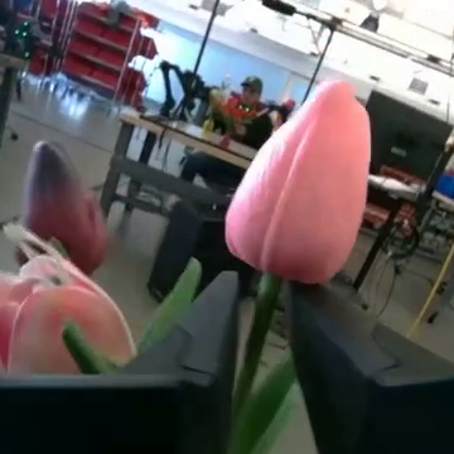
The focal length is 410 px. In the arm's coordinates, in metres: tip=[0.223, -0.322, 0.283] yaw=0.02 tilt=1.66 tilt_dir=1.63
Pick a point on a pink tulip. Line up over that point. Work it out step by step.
Pink tulip: pixel (304, 189)
Where the gripper would land: (271, 292)
Offset right in the image ~ -0.005 m (measured in the arm's xy plane; from this camera angle, the point appears right of the landing spot)
Offset up in the image ~ -0.012 m (measured in the arm's xy plane; from this camera angle, the point appears above the landing spot)
Image right, in the arm's axes = (cos(yaw), sin(yaw)) = (cos(0.02), sin(0.02)) = (1.000, 0.020)
Image up, in the arm's axes = (-sin(yaw), cos(yaw)) = (-0.020, 1.000)
Move = offset right * image right + offset up * image up = -0.005 * (1.000, 0.020) + (-0.012) * (-0.020, 1.000) = (-0.005, -0.012) m
Target = tip + move = (0.223, -0.322) + (-0.005, -0.012) = (0.218, -0.334) m
Distance to move = sqrt((-0.005)**2 + (-0.012)**2) = 0.013 m
Lined up before the move (within 0.02 m)? 0.013 < 0.02, so yes
